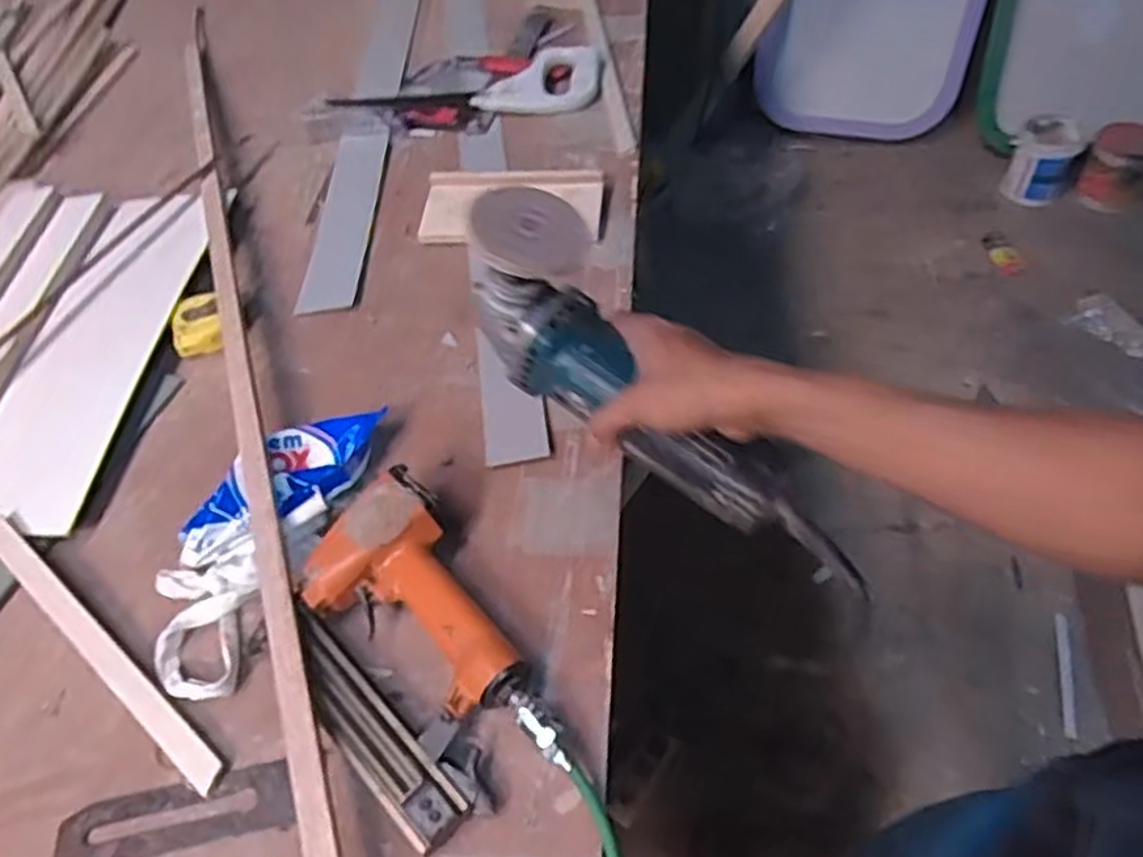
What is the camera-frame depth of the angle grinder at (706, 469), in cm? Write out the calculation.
Edge pixels: (541, 189), (865, 597)
Actual span across the view ≈ 33.6 cm
Apparent span = √((865 − 541)² + (597 − 189)²) = 521 px
Focal length ≈ 810 px
Depth = focal length × actual span ÷ apparent span = 810 × 33.6 ÷ 521 = 52.2 cm
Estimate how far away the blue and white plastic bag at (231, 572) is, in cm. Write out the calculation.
Edge pixels: (348, 415), (178, 699)
Actual span across the view ≈ 27.1 cm
Apparent span = √((348 − 178)² + (699 − 415)²) = 331 px
Depth = focal length × actual span ÷ apparent span = 810 × 27.1 ÷ 331 = 66.3 cm
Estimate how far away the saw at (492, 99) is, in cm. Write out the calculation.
Edge pixels: (326, 106), (600, 71)
Actual span across the view ≈ 36.4 cm
Apparent span = √((600 − 326)² + (106 − 71)²) = 276 px
Depth = focal length × actual span ÷ apparent span = 810 × 36.4 ÷ 276 = 106.8 cm
